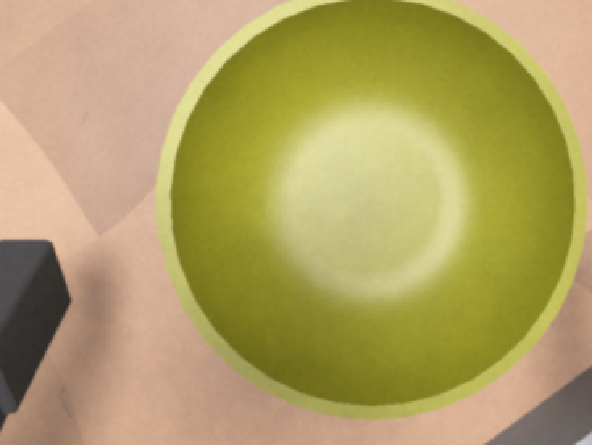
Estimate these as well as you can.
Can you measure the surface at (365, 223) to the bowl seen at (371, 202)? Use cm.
0.6 centimetres
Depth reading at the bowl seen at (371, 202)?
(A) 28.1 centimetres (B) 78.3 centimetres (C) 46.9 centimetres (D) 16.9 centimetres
(D) 16.9 centimetres
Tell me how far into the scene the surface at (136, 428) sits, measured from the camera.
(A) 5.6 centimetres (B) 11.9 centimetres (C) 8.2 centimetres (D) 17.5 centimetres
(D) 17.5 centimetres
